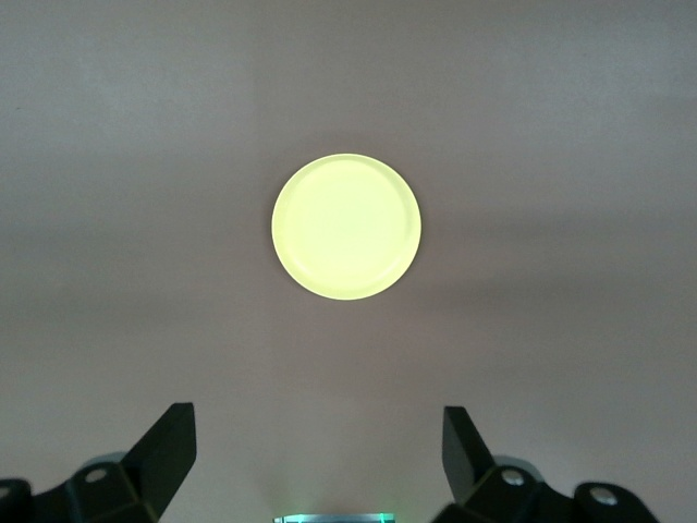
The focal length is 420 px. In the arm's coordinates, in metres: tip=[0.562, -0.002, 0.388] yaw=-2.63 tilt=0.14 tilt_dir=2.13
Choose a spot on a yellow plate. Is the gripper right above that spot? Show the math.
Yellow plate: pixel (346, 218)
Spot straight below the gripper: (337, 231)
Error right in the picture ≈ 0.012 m
Error up in the picture ≈ 0.017 m
Picture right, in the arm's axes = (cos(yaw), sin(yaw)) = (cos(-2.63), sin(-2.63)) = (-0.872, -0.490)
Picture up, in the arm's axes = (-sin(yaw), cos(yaw)) = (0.490, -0.872)
Move = error right · picture right + error up · picture up = 0.012 · (-0.872, -0.490) + 0.017 · (0.490, -0.872) = (-0.002, -0.021) m
Goal = tip + move = (0.562, -0.002) + (-0.002, -0.021) = (0.560, -0.023) m
Distance to move = √((-0.002)² + (-0.021)²) = 0.021 m
Lined up (within 0.02 m)? 0.021 ≥ 0.02, so no
